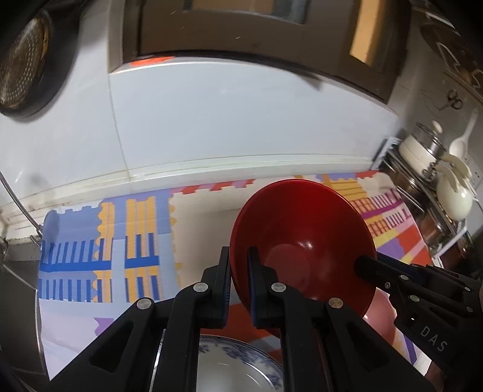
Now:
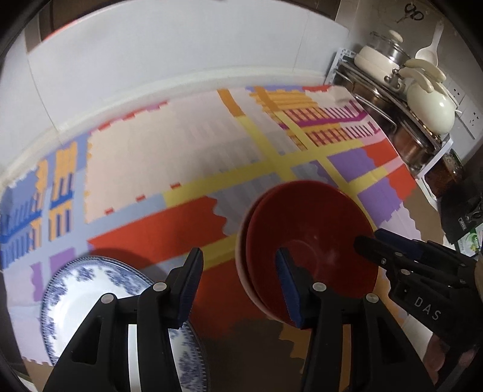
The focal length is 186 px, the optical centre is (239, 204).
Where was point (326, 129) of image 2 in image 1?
[373, 222]
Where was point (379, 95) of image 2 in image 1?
[414, 185]
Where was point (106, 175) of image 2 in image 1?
[199, 251]
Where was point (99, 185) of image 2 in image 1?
[193, 259]
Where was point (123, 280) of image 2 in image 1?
[239, 354]
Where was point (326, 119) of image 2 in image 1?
[373, 211]
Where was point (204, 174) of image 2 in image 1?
hidden
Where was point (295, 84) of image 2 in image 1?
[350, 170]
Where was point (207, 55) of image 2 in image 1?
[292, 141]
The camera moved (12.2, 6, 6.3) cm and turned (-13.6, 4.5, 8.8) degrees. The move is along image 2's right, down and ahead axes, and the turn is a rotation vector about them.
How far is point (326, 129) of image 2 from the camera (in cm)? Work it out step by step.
In image 1: (373, 222)
Lens distortion: too large to triangulate
Depth by eye: about 33.8 cm
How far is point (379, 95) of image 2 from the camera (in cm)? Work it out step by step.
In image 1: (414, 185)
Lens distortion: too large to triangulate
Depth by eye: about 31.5 cm
